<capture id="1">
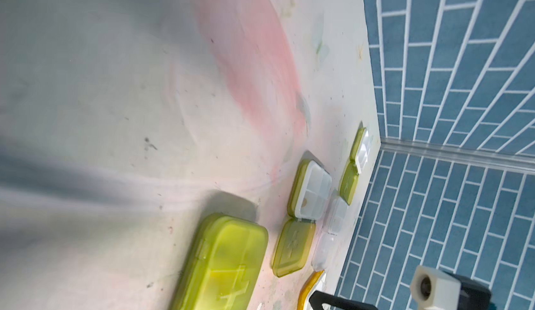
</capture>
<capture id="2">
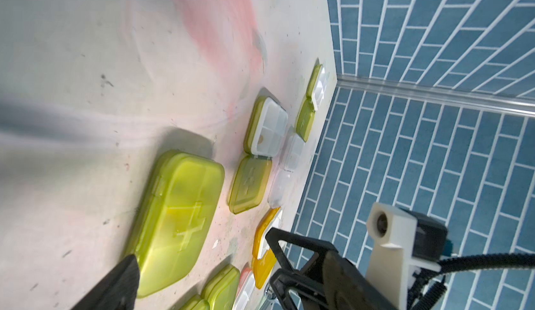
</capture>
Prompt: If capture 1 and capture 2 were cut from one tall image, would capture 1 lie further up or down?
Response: Up.

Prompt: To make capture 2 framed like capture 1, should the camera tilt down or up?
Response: Up.

